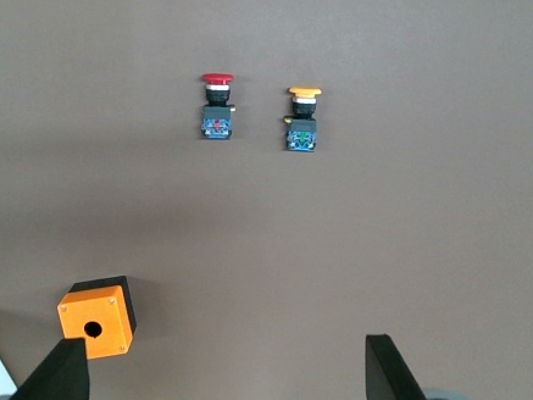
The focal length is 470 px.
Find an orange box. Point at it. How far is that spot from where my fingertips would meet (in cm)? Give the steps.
Where the fingertips would meet: pixel (226, 344), depth ≈ 16.4 cm
Orange box: pixel (96, 314), depth ≈ 57.0 cm
Forward = object depth - fingertip depth = 57.0 - 16.4 = 40.6 cm
Right of the fingertips ≈ -18.4 cm
Down from the fingertips ≈ 11.2 cm
Total distance = √(forward² + right² + down²) = √(40.6² + (-18.4)² + 11.2²) = 46.0 cm
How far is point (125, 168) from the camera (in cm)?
59.8
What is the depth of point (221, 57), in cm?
57.8
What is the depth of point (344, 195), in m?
0.622
